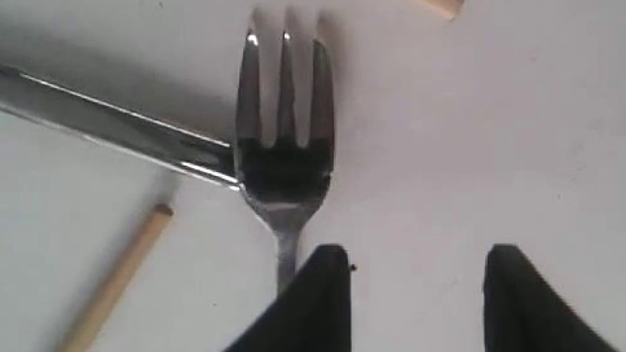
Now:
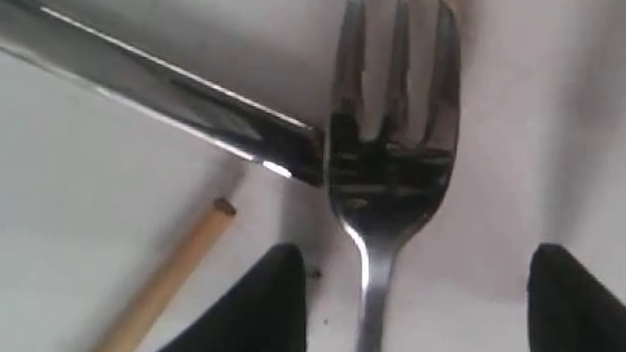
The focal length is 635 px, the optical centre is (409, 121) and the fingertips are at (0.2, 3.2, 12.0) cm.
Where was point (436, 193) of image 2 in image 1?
[318, 182]
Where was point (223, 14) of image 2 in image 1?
[150, 64]
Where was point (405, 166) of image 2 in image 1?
[297, 165]
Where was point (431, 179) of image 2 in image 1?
[317, 173]
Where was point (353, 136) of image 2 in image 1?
[257, 147]
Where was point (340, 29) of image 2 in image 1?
[241, 68]
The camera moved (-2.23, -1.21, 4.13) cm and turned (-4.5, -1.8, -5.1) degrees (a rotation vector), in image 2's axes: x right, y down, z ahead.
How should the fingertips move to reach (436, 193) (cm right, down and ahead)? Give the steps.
In image 1: (318, 182)
Lens distortion: small
Corrected for the turn = (318, 182) rotated by (4.5, 1.8, 5.1) degrees = (336, 124)
Shift in x = 336 − 436 = -100 px
Pixels from centre = 336 − 409 = -73 px
Depth = (focal length × move right − pixels from centre × move ahead) / shift = (635 × (-2.23) − (-73) × 4.13) / (-100) = (-1416.05 − (-301.49)) / (-100) = -1114.56 / (-100) = 11.1 cm
Right of the camera = (x − centre x) × depth / focal length = (436 − 409) × 11.1 / 635 = 0.5 cm
Down from the camera = (y − centre y) × depth / focal length = (193 − 121) × 11.1 / 635 = 1.3 cm
From the fingertips = (right, down, depth) − fingertips = (0.5, 1.3, 11.1) − (0.2, 3.2, 12.0) = (0.3, -1.9, -0.9) cm
Would closing now pinch that exact spot? no
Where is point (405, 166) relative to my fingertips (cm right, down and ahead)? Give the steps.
In image 1: (297, 165)
Lens distortion: small
Corrected for the turn = (297, 165) rotated by (4.5, 1.8, 5.1) degrees = (316, 106)
Shift in x = 316 − 405 = -89 px
Pixels from centre = 316 − 409 = -93 px
Depth = (focal length × move right − pixels from centre × move ahead) / shift = (635 × (-2.23) − (-93) × 4.13) / (-89) = (-1416.05 − (-384.09)) / (-89) = -1031.96 / (-89) = 11.6 cm
Right of the camera = (x − centre x) × depth / focal length = (405 − 409) × 11.6 / 635 = -0.1 cm
Down from the camera = (y − centre y) × depth / focal length = (166 − 121) × 11.6 / 635 = 0.8 cm
From the fingertips = (right, down, depth) − fingertips = (-0.1, 0.8, 11.6) − (0.2, 3.2, 12.0) = (-0.3, -2.4, -0.4) cm
Would closing now pinch that exact spot? no
